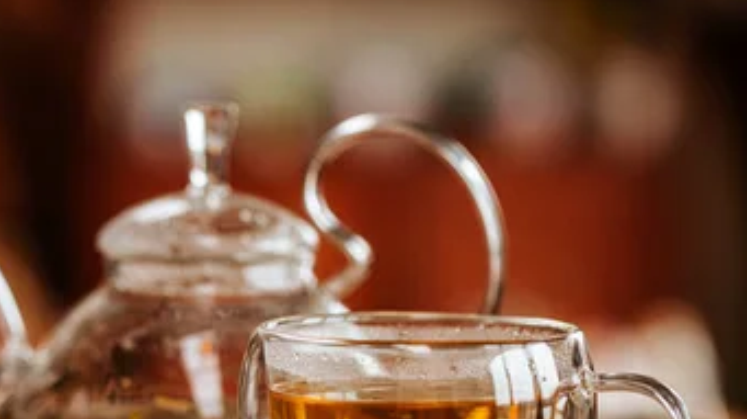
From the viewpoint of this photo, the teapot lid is 98.8cm away.
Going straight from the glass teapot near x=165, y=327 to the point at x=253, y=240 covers 3.6cm.
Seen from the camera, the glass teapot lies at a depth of 97.9cm.
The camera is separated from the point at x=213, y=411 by 96.9cm.
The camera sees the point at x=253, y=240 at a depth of 98.5cm.
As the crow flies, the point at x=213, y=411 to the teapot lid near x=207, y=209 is 6.1cm.
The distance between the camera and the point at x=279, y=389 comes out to 88.8cm.
